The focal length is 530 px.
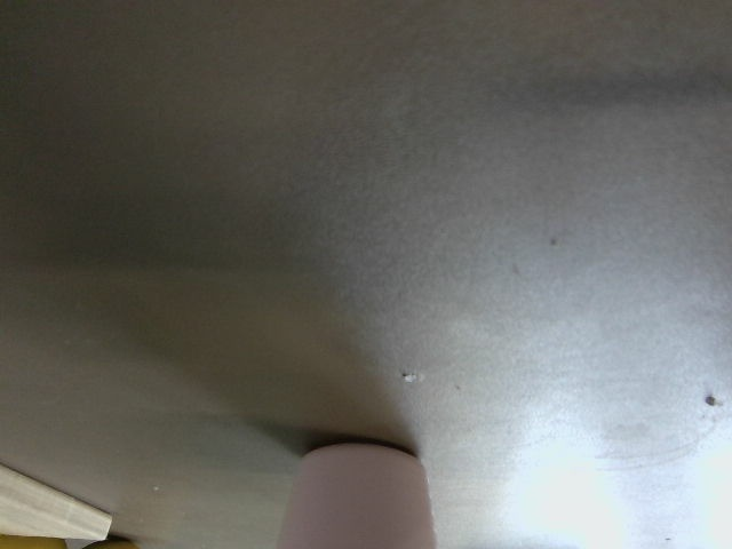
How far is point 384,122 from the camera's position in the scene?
9.0 centimetres

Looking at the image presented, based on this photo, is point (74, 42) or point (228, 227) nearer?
point (74, 42)

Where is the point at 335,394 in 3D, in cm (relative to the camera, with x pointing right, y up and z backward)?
(-1.1, -4.2, -18.2)

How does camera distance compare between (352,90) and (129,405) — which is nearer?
(352,90)

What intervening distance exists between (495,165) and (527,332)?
0.060 meters

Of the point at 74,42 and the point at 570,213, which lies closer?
the point at 74,42

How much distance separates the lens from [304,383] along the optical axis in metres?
0.177

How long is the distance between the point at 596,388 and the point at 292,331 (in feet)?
0.312

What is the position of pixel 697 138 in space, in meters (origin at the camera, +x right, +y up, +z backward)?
(0.055, 0.022, -0.088)

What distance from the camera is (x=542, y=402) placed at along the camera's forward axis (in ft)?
0.573

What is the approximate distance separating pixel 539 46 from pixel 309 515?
18.0 centimetres

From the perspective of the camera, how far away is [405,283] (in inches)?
4.99

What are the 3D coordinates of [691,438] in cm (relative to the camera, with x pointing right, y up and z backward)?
(11.7, -6.0, -19.0)

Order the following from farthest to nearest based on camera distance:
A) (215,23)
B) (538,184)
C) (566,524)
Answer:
(566,524), (538,184), (215,23)

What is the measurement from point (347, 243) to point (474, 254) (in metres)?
0.028

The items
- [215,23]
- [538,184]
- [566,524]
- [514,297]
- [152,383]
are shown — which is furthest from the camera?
[566,524]

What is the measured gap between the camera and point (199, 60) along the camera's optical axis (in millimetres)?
83

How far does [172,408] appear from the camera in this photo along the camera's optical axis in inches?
8.05

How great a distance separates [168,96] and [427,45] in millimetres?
44

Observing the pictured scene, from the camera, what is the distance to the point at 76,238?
122mm

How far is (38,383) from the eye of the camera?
0.194 m

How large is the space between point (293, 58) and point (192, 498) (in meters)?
0.307

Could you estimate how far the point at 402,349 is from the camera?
0.153 m
